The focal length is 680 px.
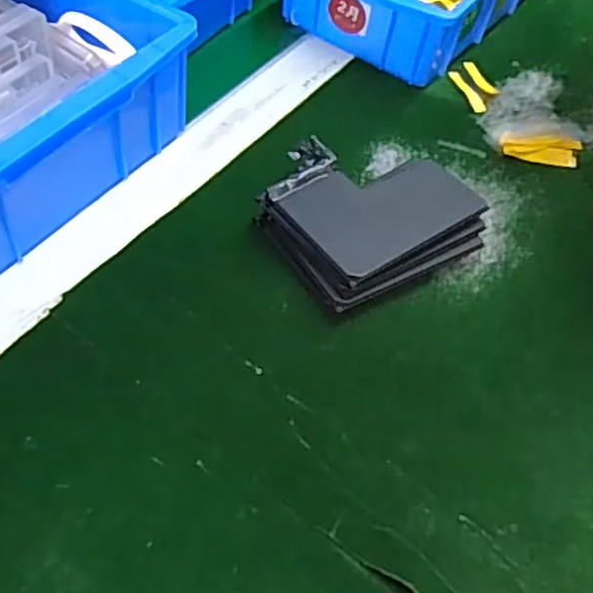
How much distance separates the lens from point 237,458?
0.306 meters

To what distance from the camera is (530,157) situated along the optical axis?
16.90 inches

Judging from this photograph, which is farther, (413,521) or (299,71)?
(299,71)

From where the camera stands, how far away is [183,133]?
0.410 meters

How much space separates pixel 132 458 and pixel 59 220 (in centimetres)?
13.9

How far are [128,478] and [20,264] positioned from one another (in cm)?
13.0

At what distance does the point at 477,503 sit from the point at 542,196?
0.610ft

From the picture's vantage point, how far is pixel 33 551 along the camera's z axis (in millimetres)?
274

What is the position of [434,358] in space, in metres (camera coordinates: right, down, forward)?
(0.062, 0.027, 0.348)

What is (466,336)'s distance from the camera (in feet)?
1.167

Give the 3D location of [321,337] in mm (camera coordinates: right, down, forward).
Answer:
(10, 18, 344)

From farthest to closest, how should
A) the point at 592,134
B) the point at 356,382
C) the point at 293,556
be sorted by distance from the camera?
the point at 592,134
the point at 356,382
the point at 293,556

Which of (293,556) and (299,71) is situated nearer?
(293,556)

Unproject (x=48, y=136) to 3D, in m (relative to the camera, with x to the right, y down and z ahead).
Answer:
(-0.115, -0.074, 0.293)

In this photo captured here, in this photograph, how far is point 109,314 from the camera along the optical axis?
33.4 centimetres

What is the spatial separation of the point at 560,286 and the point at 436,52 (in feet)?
0.554

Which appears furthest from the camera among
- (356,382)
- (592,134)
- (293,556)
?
(592,134)

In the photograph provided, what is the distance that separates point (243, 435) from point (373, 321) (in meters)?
0.088

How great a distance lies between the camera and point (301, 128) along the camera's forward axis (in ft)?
1.396

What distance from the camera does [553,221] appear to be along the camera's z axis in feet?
1.325

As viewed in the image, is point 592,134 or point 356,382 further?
point 592,134

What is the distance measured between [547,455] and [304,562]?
0.116 metres

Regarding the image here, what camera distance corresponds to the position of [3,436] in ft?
0.978
